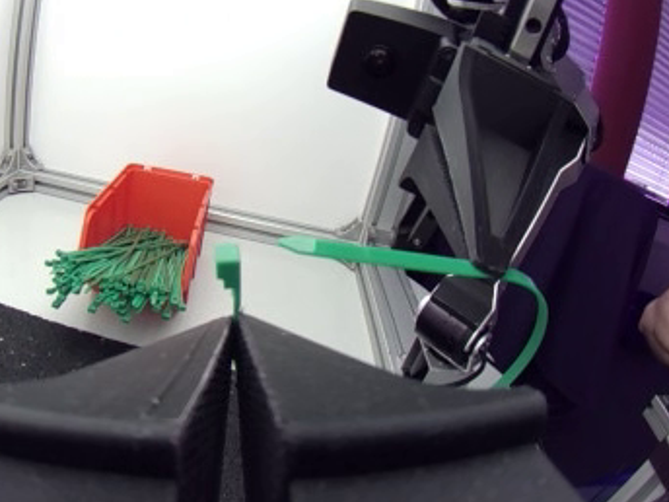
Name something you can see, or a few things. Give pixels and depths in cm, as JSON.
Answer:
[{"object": "red box", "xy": [154, 205], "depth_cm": 66.3}]

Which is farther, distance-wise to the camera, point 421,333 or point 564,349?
point 564,349

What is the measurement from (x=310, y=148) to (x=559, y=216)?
595mm

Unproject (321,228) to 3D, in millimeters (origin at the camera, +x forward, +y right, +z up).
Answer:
(837, -24, 42)

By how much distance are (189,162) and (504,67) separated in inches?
27.68

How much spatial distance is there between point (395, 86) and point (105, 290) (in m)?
0.346

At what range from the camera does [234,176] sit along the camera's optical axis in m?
0.780

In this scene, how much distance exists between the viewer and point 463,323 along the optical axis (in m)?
0.419

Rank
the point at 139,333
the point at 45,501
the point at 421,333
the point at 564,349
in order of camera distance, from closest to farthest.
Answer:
the point at 45,501
the point at 421,333
the point at 139,333
the point at 564,349

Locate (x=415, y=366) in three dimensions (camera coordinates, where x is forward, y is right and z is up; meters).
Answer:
(0.487, 0.095, -0.131)

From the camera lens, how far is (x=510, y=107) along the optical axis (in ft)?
0.492

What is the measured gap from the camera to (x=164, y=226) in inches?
26.77

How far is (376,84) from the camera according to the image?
0.638ft

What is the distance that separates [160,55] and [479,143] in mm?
698

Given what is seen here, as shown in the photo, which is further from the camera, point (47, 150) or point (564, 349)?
point (564, 349)

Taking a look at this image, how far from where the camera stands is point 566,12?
90.31 inches

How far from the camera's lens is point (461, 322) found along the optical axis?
1.380 feet

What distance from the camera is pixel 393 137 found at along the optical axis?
744 mm
